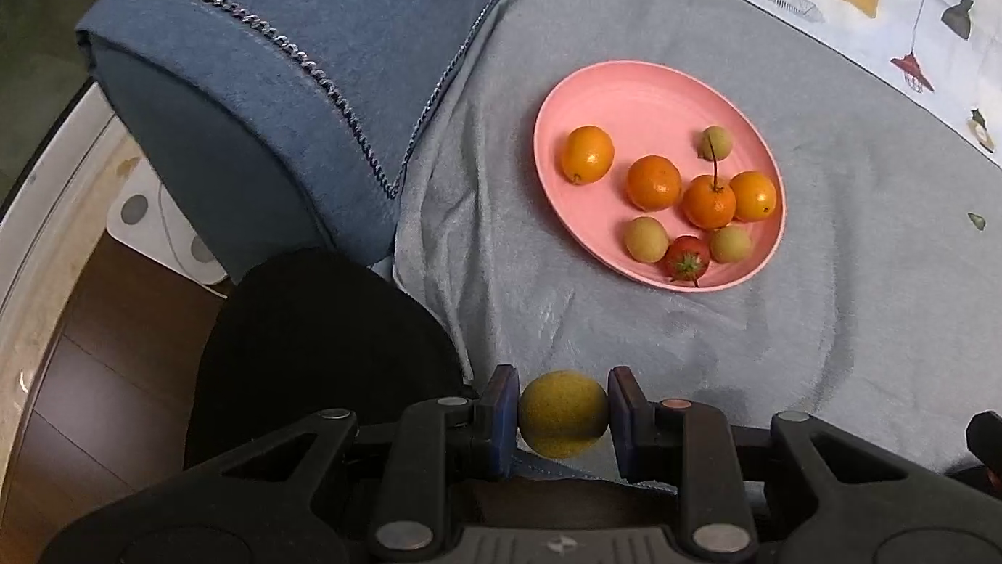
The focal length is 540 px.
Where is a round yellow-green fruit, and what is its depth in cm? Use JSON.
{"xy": [562, 414], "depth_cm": 12.7}
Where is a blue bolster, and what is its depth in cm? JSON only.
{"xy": [305, 3], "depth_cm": 21.1}
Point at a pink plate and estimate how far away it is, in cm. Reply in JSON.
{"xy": [639, 89], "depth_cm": 42.6}
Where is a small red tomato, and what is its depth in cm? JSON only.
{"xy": [686, 260], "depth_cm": 34.7}
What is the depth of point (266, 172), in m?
0.216
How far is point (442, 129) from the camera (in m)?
0.348
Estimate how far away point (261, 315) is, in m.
0.234
